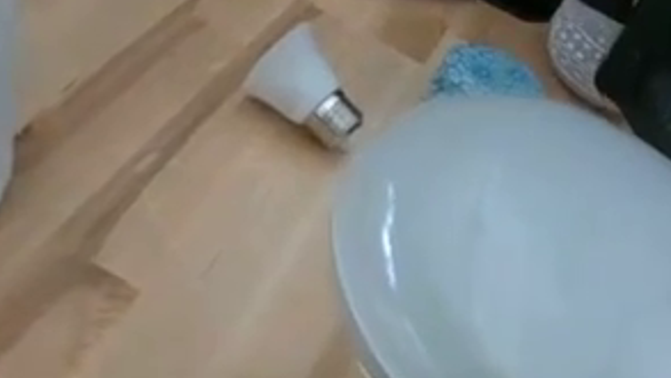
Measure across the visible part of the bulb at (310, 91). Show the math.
Actual span ≈ 5.6 cm
Edges: (268, 49), (351, 132)
Span in pixels = √((351 - 268)² + (132 - 49)²) = 117 px
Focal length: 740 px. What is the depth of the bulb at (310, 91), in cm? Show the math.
Depth = focal length × actual span / span in pixels = 740 × 5.6 / 117 = 35.4 cm
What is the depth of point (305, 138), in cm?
37.7
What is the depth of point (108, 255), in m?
0.298
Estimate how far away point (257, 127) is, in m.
0.370
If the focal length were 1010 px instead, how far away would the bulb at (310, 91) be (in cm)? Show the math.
Depth = focal length × actual span / span in pixels = 1010 × 5.6 / 117 = 48.3 cm
